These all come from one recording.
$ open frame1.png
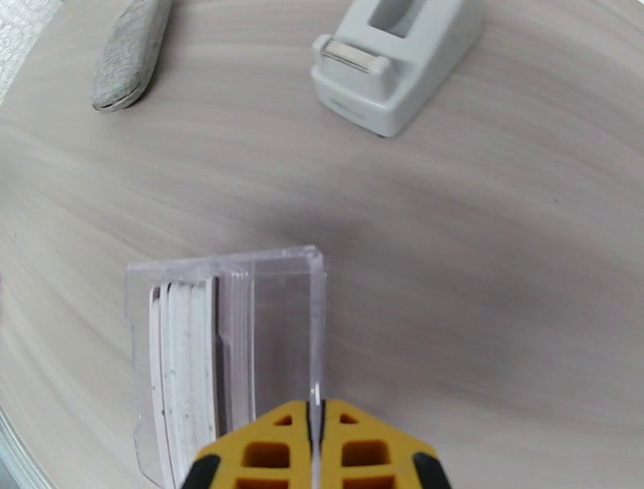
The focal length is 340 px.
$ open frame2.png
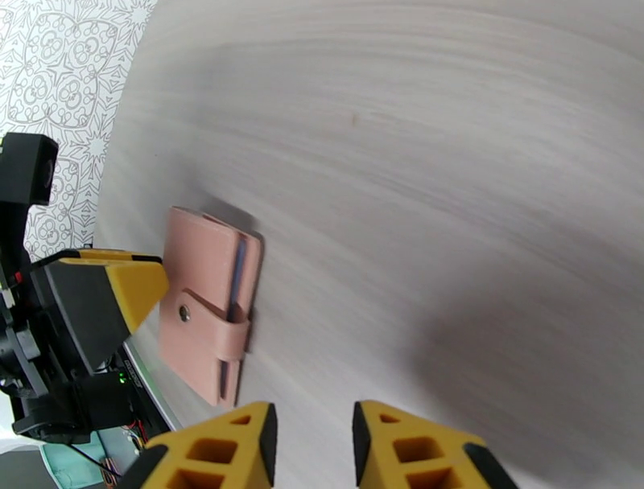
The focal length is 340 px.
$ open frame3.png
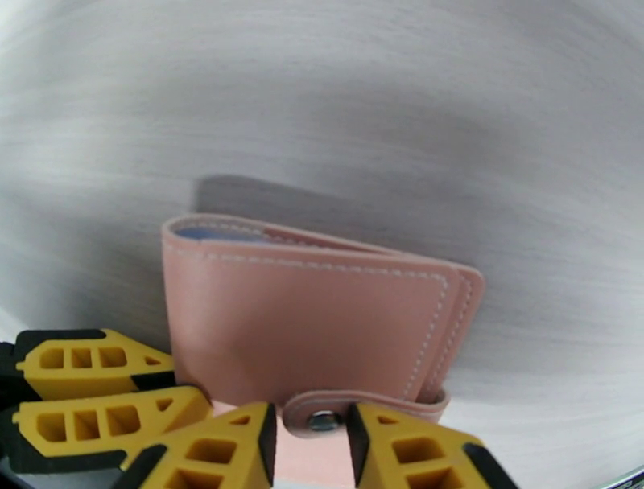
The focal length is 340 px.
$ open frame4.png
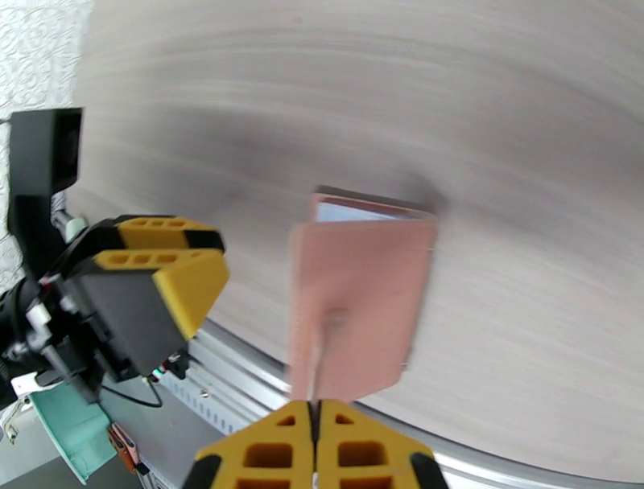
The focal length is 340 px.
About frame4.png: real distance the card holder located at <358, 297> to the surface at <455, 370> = 9 centimetres
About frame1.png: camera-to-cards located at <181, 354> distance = 12 centimetres
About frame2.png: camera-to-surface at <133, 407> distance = 28 centimetres
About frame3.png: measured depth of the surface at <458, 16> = 6 centimetres
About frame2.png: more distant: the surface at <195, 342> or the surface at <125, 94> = the surface at <125, 94>
